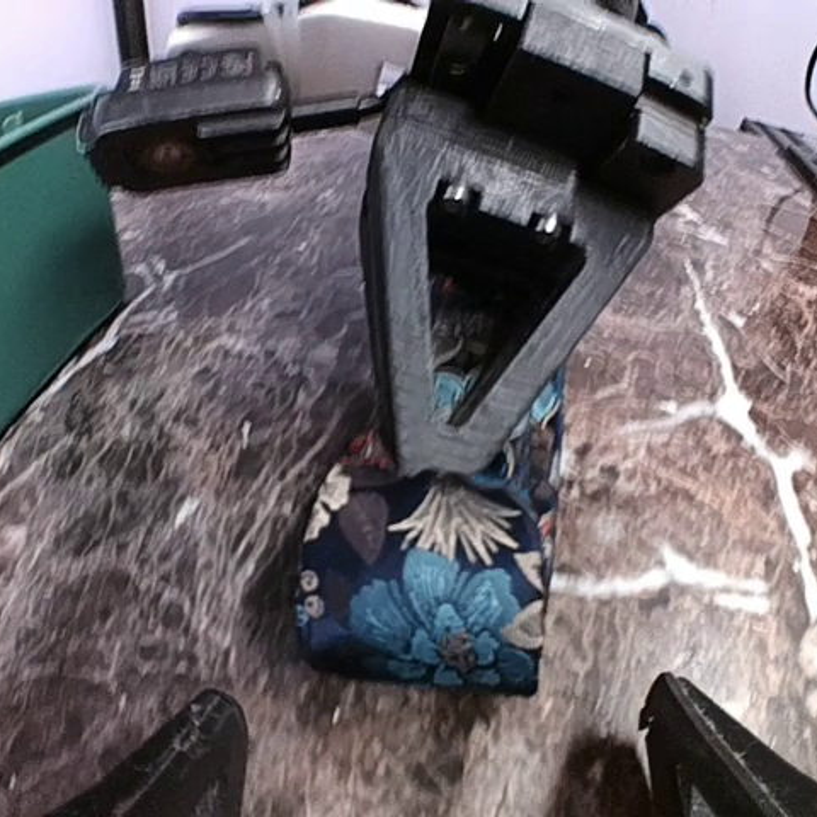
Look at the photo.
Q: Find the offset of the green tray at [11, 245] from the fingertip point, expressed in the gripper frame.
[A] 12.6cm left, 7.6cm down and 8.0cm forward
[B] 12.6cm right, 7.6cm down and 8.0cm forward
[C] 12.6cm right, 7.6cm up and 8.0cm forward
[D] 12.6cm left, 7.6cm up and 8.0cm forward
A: D
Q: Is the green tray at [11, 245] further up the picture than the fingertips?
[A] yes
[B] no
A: A
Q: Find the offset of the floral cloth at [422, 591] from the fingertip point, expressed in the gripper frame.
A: 0.4cm left, 1.8cm up and 1.4cm forward.
